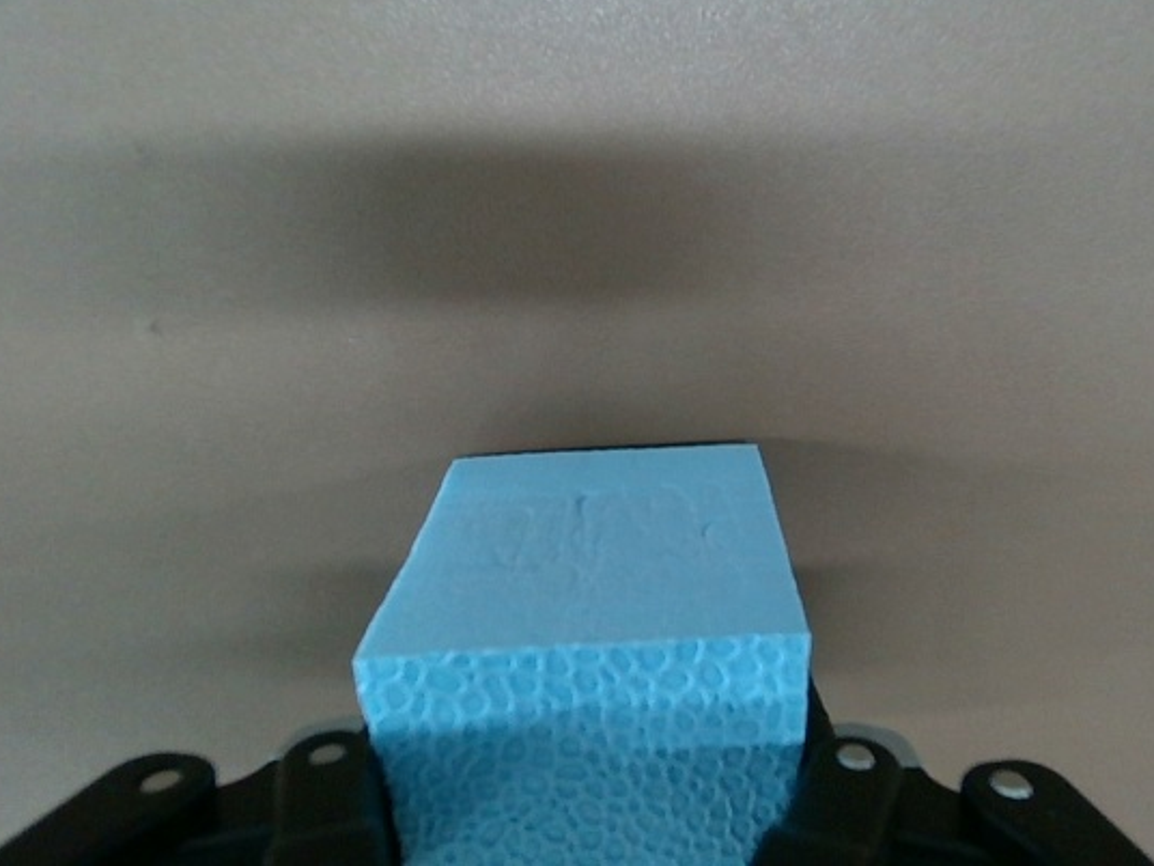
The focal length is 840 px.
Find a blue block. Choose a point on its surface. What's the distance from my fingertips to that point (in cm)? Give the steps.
Where the fingertips would meet: pixel (613, 674), depth ≈ 16.4 cm
Blue block: pixel (584, 660), depth ≈ 11.2 cm
Forward = object depth − fingertip depth = 11.2 − 16.4 = -5.2 cm
Right of the fingertips ≈ -0.1 cm
Down from the fingertips ≈ -2.2 cm
Straight-line distance = √(forward² + right² + down²) = √((-5.2)² + (-0.1)² + (-2.2)²) = 5.6 cm
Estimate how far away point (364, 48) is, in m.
0.134
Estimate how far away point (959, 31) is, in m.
0.139
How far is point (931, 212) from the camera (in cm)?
14.9
